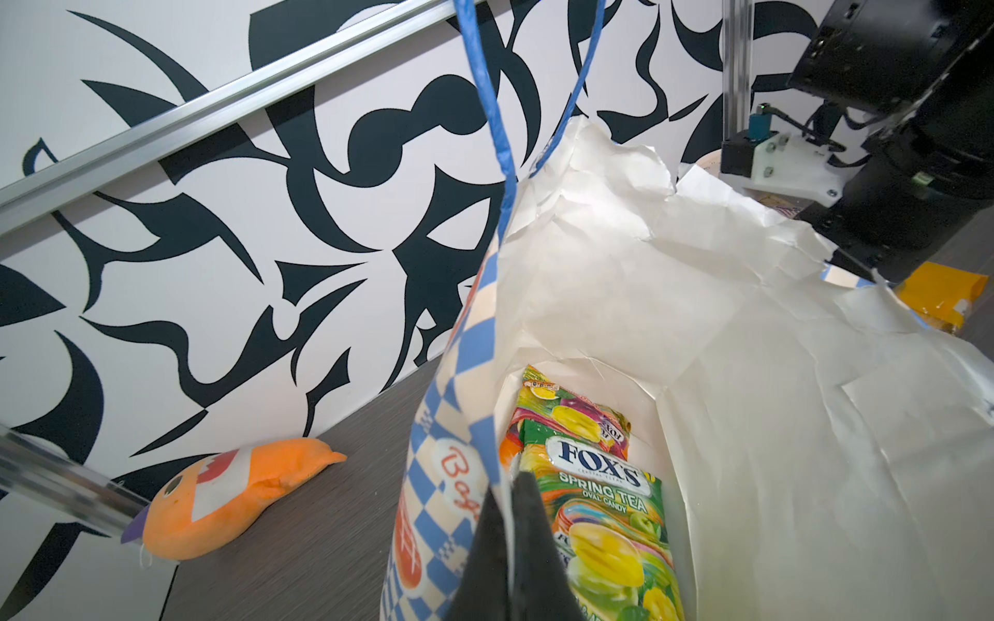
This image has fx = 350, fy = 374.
The breadth of the orange plush toy is about 9.6 cm.
